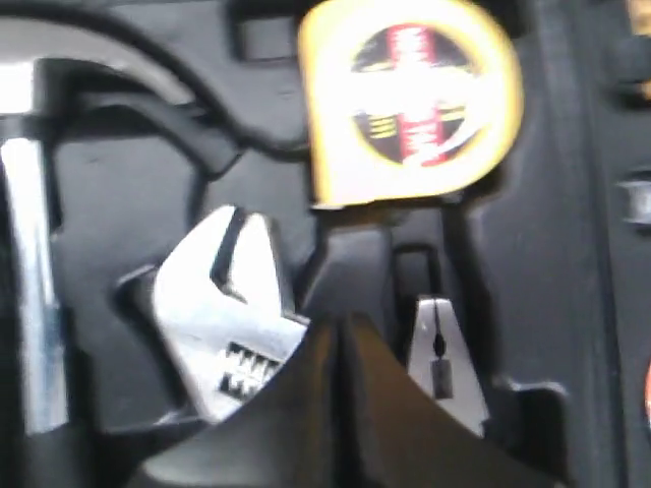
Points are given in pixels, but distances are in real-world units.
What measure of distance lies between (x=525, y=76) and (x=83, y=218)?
0.407ft

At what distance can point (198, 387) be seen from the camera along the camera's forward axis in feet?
0.425

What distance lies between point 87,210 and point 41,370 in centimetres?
4.1

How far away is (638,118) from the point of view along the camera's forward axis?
143 mm

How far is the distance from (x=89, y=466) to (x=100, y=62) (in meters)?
0.103

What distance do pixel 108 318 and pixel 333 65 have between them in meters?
0.086

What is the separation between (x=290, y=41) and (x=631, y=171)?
10.2 cm

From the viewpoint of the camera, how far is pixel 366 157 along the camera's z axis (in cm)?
12.7

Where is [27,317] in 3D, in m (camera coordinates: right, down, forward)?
(-0.074, 0.023, 0.126)

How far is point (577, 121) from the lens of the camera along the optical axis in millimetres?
143

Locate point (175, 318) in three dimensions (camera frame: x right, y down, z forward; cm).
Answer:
(-3.8, 2.4, 12.9)

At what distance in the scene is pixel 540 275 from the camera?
0.462 ft

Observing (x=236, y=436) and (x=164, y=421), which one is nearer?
(x=236, y=436)

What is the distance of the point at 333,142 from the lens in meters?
0.127

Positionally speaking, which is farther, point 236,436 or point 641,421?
point 641,421

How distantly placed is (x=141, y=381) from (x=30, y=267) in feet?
0.131

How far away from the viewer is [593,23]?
0.142 m

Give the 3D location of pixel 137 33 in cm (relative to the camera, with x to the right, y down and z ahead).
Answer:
(-4.7, -4.8, 12.8)

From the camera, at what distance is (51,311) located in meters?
0.127

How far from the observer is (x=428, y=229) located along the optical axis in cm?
14.3

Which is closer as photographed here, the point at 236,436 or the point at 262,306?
the point at 236,436
